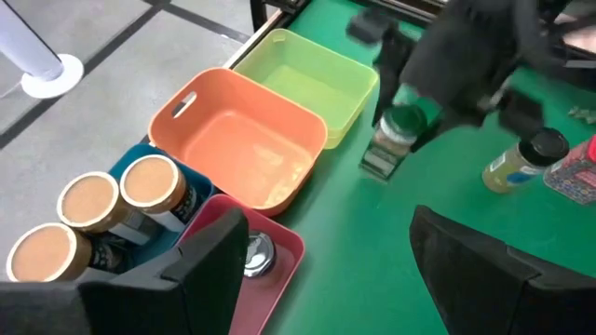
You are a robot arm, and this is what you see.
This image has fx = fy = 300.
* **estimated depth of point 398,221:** 40.6 centimetres.
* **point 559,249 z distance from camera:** 39.0 centimetres.
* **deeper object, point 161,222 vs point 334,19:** Point 334,19.
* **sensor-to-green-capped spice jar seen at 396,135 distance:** 29.7 centimetres.
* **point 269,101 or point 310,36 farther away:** Point 310,36.
